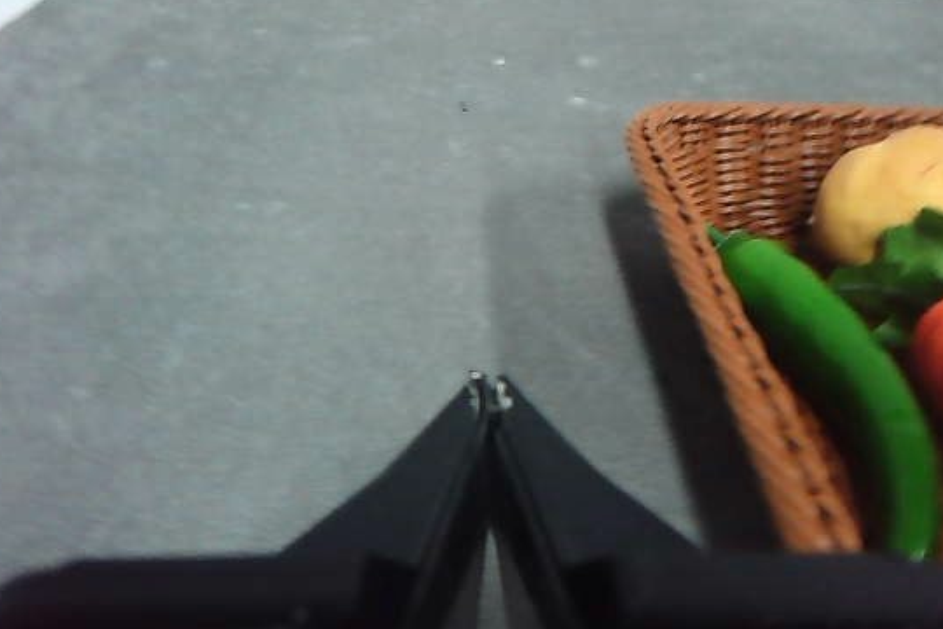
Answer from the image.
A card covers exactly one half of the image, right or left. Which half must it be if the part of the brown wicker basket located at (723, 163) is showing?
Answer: Left
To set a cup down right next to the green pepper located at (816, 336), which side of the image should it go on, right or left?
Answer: Right
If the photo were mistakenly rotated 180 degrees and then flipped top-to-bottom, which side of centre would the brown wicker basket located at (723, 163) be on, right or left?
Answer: Left
